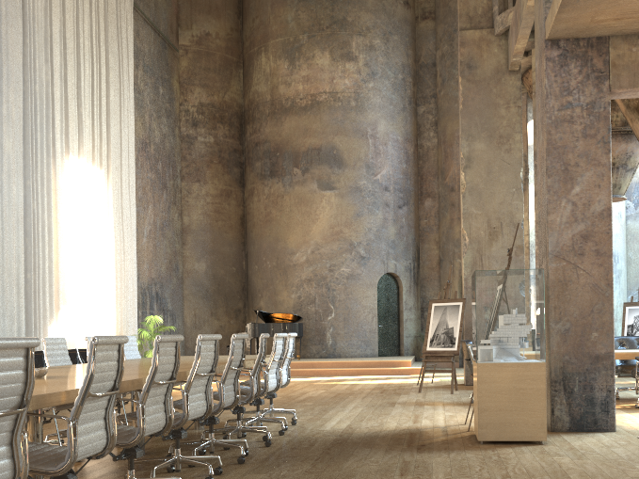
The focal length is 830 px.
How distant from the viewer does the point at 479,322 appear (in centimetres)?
5275

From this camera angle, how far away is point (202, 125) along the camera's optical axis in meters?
23.6

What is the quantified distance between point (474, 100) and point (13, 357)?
13.3m

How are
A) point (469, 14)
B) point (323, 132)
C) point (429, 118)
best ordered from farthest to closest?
point (429, 118) → point (323, 132) → point (469, 14)

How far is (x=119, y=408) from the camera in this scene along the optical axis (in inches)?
330

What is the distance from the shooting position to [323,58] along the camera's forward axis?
22663 millimetres

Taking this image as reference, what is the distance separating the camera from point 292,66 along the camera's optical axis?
22.9 meters

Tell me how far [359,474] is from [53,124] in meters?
11.2

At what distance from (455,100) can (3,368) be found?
21.0m

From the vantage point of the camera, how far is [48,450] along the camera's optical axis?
4.05 metres

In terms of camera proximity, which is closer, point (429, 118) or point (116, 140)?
point (116, 140)

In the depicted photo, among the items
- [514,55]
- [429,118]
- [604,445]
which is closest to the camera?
[604,445]

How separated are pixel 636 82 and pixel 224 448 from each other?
526 cm

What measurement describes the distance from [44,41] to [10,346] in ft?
43.2

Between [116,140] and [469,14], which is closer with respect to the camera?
[469,14]

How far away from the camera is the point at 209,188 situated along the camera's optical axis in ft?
76.9

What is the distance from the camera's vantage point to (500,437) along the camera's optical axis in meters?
7.17

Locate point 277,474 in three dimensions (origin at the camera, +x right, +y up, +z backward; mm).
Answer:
(-305, -1688, -5803)

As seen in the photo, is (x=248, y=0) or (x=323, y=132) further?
(x=248, y=0)

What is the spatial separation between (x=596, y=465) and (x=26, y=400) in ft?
14.3

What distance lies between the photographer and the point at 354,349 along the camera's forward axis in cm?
2182

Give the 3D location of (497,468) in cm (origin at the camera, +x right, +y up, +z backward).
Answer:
(131, -167, -593)

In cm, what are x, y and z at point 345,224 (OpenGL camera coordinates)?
(70, 38, -2217)
